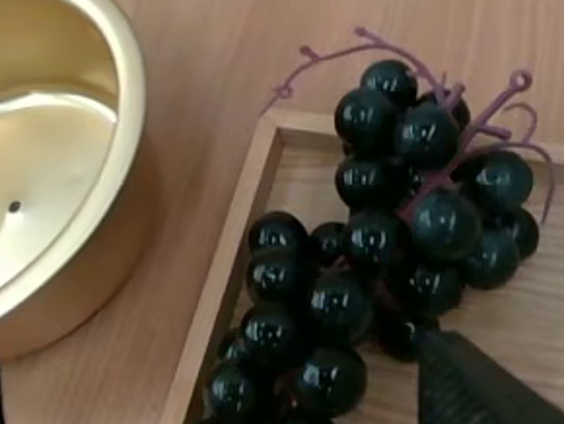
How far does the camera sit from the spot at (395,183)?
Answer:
I'd say 24.9 centimetres.
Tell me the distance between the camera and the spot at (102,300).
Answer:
Looks like 29.1 centimetres.
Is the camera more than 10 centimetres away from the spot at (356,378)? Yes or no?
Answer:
yes
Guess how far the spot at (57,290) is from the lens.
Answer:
Maybe 25.7 centimetres.
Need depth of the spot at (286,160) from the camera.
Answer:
Somewhere near 30.1 centimetres.
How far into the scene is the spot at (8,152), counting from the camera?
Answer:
It's about 33.7 centimetres away.
